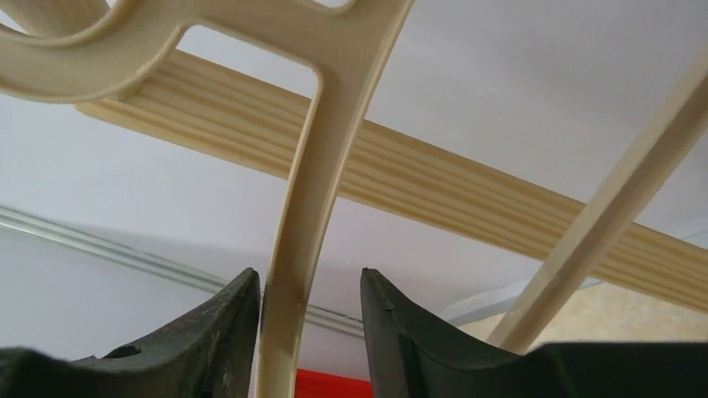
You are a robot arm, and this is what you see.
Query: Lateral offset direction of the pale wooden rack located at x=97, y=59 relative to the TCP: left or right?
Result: left
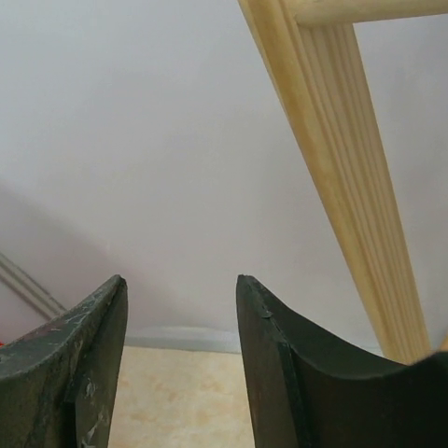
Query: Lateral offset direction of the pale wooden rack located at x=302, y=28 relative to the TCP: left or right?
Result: right
